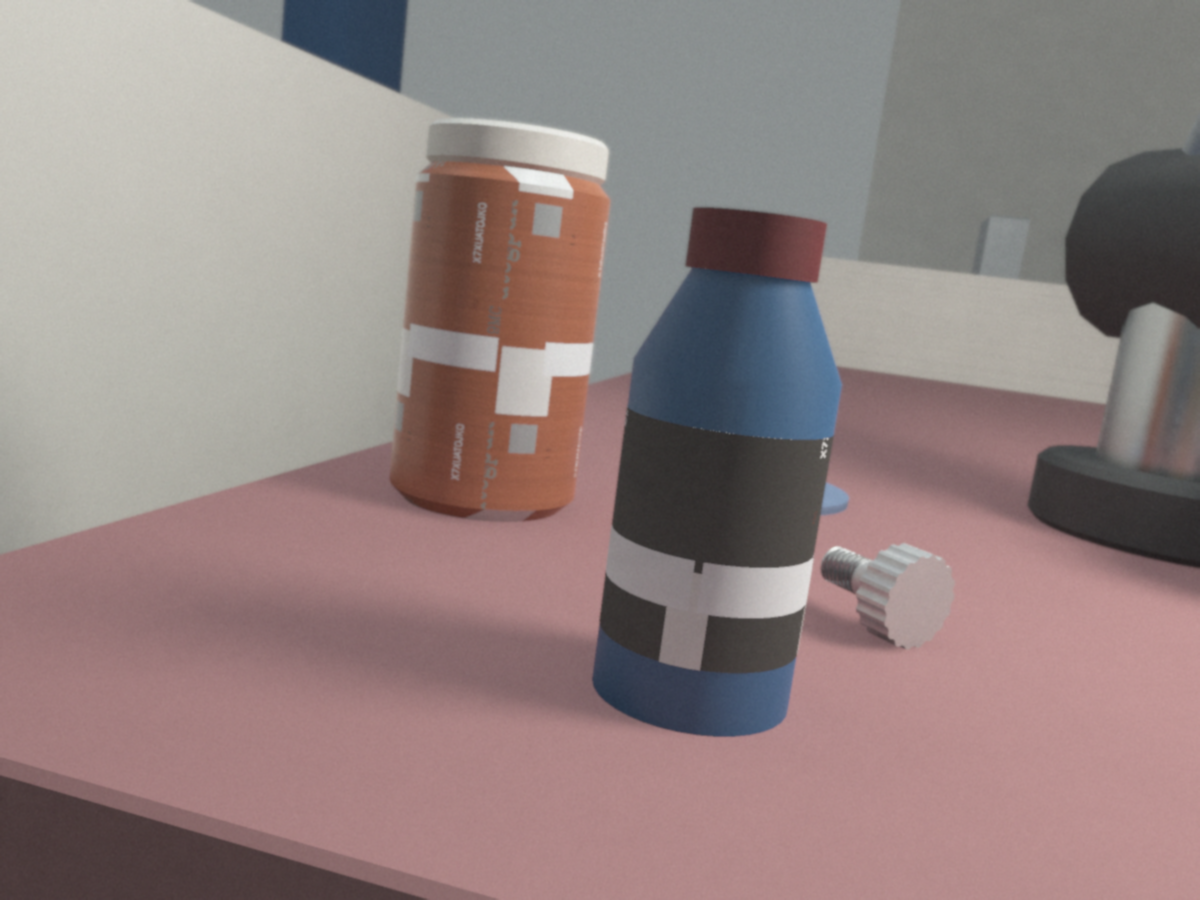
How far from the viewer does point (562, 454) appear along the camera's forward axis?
384 millimetres

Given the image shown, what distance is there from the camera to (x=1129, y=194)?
48.4cm

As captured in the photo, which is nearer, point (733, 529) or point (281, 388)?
point (733, 529)

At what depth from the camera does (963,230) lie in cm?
470.4

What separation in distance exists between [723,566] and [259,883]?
4.19 inches

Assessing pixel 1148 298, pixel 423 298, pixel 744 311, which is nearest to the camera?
pixel 744 311

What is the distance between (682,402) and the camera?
0.21 m

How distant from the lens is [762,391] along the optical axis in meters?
0.21

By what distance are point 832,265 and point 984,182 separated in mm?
3555

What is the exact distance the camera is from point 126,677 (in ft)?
0.71

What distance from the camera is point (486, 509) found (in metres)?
0.37

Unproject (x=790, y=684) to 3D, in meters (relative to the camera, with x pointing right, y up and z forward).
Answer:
(0.044, -0.055, 0.235)

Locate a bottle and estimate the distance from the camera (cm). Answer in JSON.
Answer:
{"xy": [721, 484], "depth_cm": 21.3}

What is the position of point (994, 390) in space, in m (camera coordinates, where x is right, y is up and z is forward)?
(0.540, 0.082, 1.387)

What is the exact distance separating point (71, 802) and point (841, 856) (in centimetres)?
13.5

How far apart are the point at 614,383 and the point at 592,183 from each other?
0.52 meters

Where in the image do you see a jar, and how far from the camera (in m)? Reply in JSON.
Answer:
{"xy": [499, 319], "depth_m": 0.359}

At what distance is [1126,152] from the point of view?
3871mm

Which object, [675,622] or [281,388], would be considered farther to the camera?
[281,388]
